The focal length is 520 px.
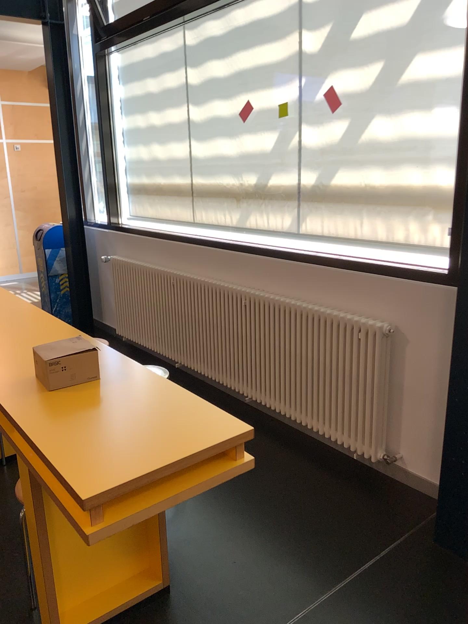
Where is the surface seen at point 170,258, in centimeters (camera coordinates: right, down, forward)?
(-49, -37, 412)

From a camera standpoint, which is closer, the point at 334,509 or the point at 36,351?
the point at 36,351

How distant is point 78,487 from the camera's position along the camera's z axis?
1196 mm

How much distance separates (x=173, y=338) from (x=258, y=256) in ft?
3.99

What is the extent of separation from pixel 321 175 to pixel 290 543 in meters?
1.98

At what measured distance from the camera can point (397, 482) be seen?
2658 mm

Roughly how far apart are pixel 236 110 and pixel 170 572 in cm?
268

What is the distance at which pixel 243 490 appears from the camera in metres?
2.67

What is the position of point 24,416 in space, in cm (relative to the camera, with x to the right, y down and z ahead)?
(-62, 33, 155)

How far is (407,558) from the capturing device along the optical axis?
7.12 feet

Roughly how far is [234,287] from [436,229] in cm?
133

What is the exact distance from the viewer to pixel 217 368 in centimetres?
375

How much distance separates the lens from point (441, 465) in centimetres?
232

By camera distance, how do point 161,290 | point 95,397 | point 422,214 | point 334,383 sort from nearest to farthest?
point 95,397 → point 422,214 → point 334,383 → point 161,290

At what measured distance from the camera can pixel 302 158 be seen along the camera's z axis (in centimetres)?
311

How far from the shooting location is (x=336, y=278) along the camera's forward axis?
2.82 m

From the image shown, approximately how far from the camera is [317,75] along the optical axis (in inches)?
113

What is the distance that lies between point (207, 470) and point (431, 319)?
4.83ft

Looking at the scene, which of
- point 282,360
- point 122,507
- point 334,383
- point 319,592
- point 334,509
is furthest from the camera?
point 282,360

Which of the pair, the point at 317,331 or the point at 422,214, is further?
the point at 317,331

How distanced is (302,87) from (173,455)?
2.34 metres

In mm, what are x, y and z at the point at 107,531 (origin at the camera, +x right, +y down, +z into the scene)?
(-385, 693, 1592)

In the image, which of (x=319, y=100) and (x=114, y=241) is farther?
(x=114, y=241)
